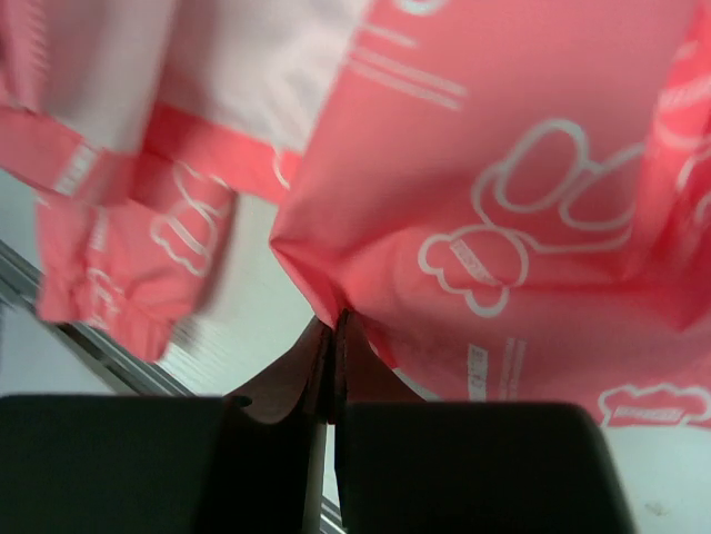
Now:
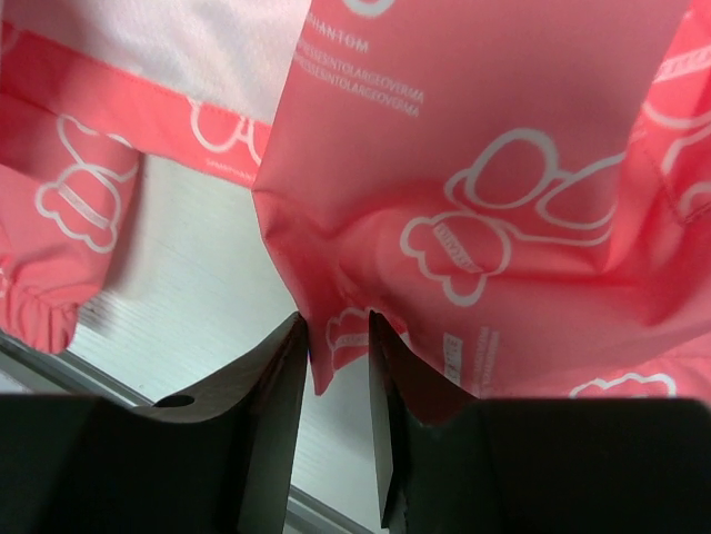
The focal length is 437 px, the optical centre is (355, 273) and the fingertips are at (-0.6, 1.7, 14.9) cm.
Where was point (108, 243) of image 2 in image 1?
[202, 267]
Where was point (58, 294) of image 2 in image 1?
[158, 309]
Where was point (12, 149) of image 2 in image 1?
[141, 191]
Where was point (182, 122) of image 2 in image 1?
[267, 167]
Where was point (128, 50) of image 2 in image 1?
[232, 112]
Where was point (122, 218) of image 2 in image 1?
[216, 247]
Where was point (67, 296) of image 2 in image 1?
[165, 312]
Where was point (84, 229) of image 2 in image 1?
[186, 254]
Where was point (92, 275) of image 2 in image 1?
[187, 295]
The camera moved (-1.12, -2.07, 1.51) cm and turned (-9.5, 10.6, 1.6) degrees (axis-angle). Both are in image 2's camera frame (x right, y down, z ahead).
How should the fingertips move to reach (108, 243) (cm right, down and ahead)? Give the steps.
Same point in image 1: (202, 267)
Lens distortion: small
Without the rotation = (202, 267) rotated by (9.5, -10.6, -1.6) degrees = (99, 196)
Shift in y = 196 - 243 = -47 px
Pixels from centre = 196 - 273 = -77 px
Depth = (focal length · move down - pixels from centre · move ahead) / shift = (437 · (-2.07) - (-77) · 1.51) / (-47) = (-904.59 - (-116.27)) / (-47) = -788.32 / (-47) = 16.8 cm
Right of the camera = (x - centre x) · depth / focal length = (108 - 355) · 16.8 / 437 = -9.5 cm
Down from the camera = (y - centre y) · depth / focal length = (243 - 273) · 16.8 / 437 = -1.2 cm
From the fingertips = (right, down, depth) - fingertips = (-9.5, -1.2, 16.8) - (-0.6, 1.7, 14.9) = (-8.9, -2.9, 1.9) cm
Between the fingers? no
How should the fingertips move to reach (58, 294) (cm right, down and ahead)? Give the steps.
Same point in image 1: (158, 309)
Lens distortion: small
Without the rotation = (158, 309) rotated by (9.5, -10.6, -1.6) degrees = (51, 243)
Shift in y = 243 - 294 = -51 px
Pixels from centre = 243 - 273 = -30 px
Depth = (focal length · move down - pixels from centre · move ahead) / shift = (437 · (-2.07) - (-30) · 1.51) / (-51) = (-904.59 - (-45.3)) / (-51) = -859.29 / (-51) = 16.8 cm
Right of the camera ≈ -11.6 cm
Down from the camera ≈ 0.8 cm
From the fingertips = (right, down, depth) - fingertips = (-11.6, 0.8, 16.8) - (-0.6, 1.7, 14.9) = (-11.0, -0.9, 1.9) cm
Between the fingers? no
